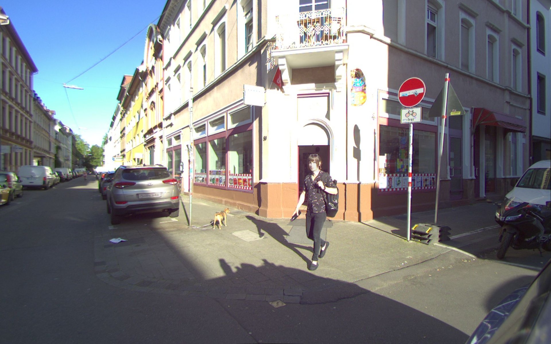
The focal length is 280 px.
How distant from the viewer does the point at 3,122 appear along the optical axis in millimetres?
28422

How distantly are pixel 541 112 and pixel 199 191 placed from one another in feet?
62.3

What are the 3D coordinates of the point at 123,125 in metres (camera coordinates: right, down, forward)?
(-25.93, -7.30, 49.76)

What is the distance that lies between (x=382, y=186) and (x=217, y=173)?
669 cm

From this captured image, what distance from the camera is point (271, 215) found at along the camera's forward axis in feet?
27.3

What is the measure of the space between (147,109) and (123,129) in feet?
86.9

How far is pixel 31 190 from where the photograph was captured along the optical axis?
74.3 ft

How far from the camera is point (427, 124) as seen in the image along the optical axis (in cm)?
966

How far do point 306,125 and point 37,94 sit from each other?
55076 mm

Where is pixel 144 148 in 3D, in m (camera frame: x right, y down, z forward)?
(-13.07, -2.02, 29.26)

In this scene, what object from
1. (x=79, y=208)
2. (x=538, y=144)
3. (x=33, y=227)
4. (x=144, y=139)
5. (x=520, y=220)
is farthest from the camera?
(x=144, y=139)

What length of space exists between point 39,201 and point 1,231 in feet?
30.4

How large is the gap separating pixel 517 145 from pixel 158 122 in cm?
2276

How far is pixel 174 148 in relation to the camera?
18325 mm

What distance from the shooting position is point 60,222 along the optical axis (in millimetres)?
8394

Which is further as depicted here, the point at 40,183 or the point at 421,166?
the point at 40,183

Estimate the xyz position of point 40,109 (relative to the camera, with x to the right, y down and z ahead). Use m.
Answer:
(-36.95, -9.16, 45.39)

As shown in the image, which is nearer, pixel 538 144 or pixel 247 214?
pixel 247 214

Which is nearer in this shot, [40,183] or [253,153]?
[253,153]

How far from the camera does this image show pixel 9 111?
29.9 m

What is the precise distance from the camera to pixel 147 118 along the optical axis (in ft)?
89.8

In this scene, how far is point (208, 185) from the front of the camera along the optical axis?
1301cm

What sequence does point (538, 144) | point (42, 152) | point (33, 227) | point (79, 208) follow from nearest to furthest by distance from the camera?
point (33, 227)
point (79, 208)
point (538, 144)
point (42, 152)
